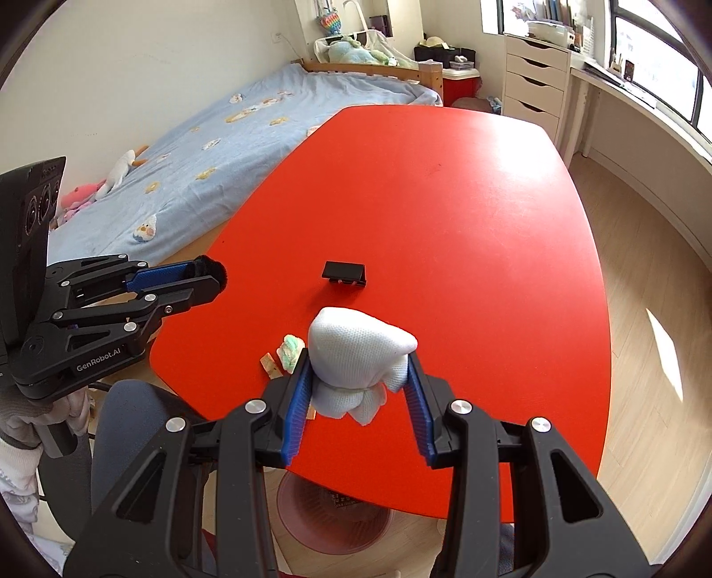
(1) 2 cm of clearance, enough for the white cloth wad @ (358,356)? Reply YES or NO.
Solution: NO
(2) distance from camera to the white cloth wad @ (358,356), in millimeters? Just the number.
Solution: 93
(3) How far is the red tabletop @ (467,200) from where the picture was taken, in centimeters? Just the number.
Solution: 33.1
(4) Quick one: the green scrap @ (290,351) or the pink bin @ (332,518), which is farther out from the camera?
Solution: pink bin
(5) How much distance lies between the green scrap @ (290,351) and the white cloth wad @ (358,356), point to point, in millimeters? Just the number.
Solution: 155
